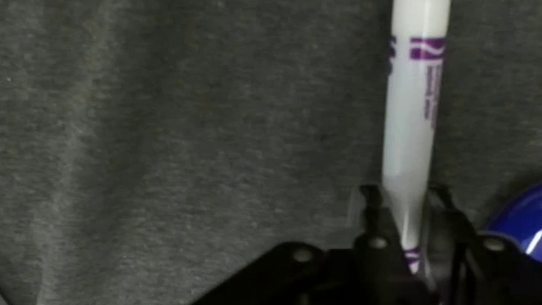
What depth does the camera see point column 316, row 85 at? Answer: Looks like 17.4 cm.
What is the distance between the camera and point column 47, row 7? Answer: Roughly 17.4 cm from the viewpoint.
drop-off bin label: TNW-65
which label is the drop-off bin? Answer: TNW-65
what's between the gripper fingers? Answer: A marker is between the gripper fingers.
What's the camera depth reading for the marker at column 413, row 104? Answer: It's about 15.0 cm away.
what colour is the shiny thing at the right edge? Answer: Dark blue
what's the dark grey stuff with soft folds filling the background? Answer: It looks like a piece of grey fabric.
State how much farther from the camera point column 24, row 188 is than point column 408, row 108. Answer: 4.5 cm.
